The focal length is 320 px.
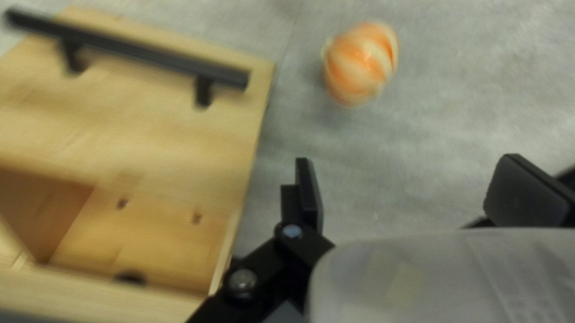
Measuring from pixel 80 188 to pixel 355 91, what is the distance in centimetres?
26.9

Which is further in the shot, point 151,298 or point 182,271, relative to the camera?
point 182,271

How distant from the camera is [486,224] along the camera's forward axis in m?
0.388

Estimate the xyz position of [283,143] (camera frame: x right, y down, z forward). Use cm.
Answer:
(-0.2, -2.1, 32.8)

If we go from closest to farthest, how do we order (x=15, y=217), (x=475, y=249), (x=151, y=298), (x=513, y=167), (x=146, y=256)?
1. (x=475, y=249)
2. (x=513, y=167)
3. (x=15, y=217)
4. (x=151, y=298)
5. (x=146, y=256)

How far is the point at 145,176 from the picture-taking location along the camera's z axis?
163 mm

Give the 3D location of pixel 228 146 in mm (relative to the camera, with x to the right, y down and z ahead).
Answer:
(-33, -10, 186)

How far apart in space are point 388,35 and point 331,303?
189mm

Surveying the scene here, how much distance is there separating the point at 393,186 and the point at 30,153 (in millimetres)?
322

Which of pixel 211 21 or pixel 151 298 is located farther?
pixel 151 298

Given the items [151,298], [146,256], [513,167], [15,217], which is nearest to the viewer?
[513,167]

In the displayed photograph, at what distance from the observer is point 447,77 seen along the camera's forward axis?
0.804 ft

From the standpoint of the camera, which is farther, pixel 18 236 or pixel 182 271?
pixel 182 271

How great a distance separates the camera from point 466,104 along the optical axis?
0.263 meters

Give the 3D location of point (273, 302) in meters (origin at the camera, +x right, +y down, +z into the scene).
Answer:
(-0.004, 0.044, 0.103)

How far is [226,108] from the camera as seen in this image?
20.4 cm

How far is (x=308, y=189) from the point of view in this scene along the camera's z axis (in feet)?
0.398

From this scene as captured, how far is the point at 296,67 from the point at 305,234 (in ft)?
0.590

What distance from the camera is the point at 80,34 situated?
0.164 m

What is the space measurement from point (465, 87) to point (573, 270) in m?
0.211

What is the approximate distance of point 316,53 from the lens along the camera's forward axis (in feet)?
0.796

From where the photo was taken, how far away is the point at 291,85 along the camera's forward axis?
0.270 meters

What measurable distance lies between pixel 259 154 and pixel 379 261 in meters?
0.276
